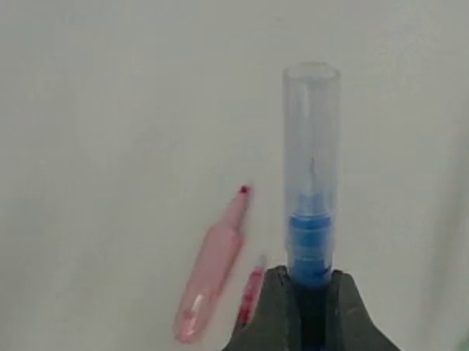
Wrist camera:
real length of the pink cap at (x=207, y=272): 11.8 centimeters
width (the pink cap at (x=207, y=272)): 2.7 centimeters
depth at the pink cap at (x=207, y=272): 42.8 centimeters
